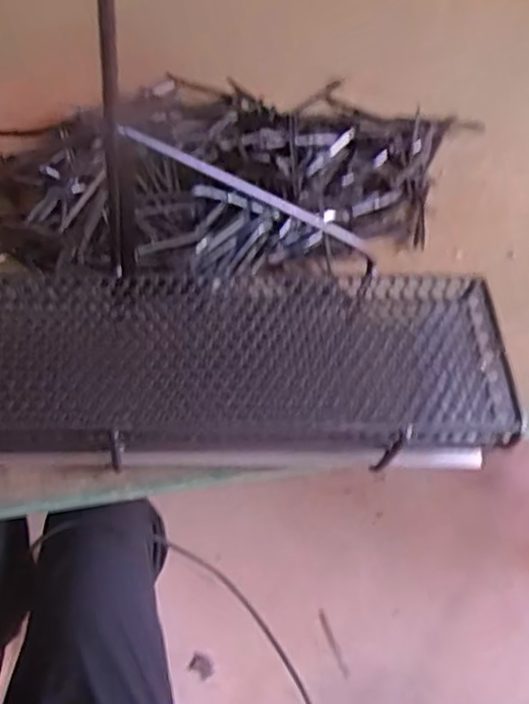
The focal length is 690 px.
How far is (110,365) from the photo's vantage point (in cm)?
52.6

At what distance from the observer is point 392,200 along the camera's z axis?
742 mm

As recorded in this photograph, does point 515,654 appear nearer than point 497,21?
No

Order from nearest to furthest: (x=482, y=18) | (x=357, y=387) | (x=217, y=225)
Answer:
(x=357, y=387), (x=217, y=225), (x=482, y=18)

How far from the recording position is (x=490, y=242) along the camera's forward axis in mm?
750

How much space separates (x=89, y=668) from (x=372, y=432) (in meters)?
0.288

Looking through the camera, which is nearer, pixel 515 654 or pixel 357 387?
pixel 357 387

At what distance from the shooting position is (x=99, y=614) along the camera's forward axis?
541 mm

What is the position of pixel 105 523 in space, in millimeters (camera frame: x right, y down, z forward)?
(-139, 150, 578)

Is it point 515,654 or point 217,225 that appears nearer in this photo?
point 217,225

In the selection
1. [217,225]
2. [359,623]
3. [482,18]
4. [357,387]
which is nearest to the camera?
[357,387]

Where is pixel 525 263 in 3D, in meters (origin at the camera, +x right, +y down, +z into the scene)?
(0.255, -0.086, 0.752)

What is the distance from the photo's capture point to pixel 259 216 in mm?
685

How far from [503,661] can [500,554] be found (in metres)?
0.166

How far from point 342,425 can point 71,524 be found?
0.813 feet

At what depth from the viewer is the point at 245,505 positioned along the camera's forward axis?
113.5 centimetres

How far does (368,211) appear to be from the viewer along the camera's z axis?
73.6 cm

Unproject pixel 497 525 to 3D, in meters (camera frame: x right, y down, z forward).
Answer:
(0.377, 0.293, 1.204)

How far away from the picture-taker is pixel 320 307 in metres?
0.584

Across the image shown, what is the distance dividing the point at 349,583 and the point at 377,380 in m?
0.690

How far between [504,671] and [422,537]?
22.6 centimetres

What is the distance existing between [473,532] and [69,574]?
0.819 metres

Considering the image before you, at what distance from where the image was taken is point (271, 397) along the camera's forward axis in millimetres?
537
